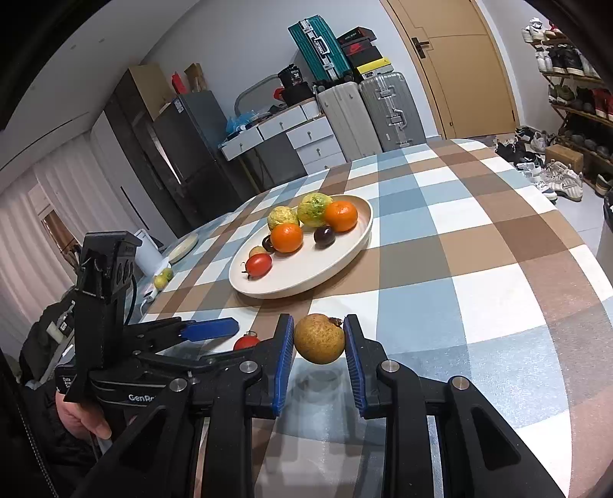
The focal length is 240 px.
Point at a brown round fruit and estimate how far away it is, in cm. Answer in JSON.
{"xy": [319, 339], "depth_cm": 11.1}
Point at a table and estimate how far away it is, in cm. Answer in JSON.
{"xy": [479, 245], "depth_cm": 18.4}
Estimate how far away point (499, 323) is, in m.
0.124
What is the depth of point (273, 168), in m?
2.339
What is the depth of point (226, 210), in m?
2.249
